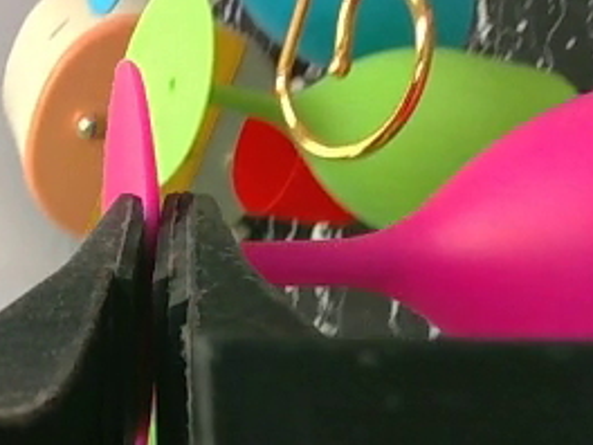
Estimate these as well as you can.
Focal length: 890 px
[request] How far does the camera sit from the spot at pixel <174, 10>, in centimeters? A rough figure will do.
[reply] 29 cm
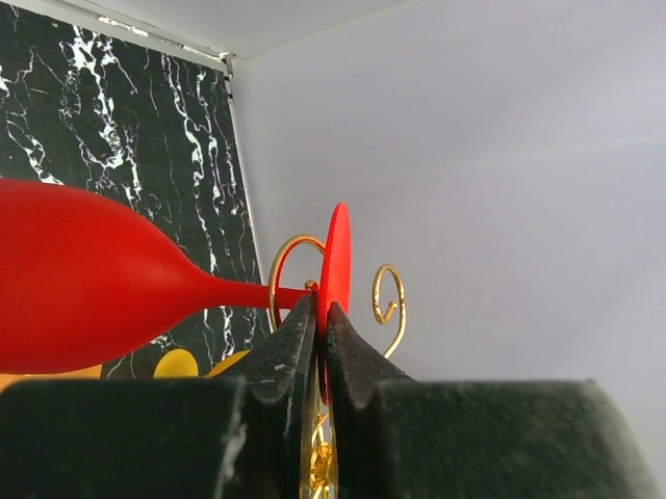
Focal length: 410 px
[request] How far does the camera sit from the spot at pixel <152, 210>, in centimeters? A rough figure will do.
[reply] 52 cm
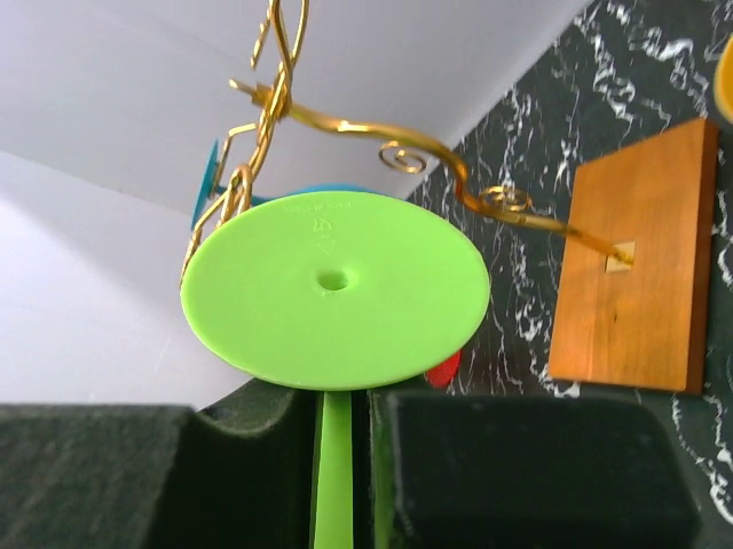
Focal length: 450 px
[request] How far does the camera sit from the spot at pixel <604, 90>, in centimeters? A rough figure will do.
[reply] 48 cm
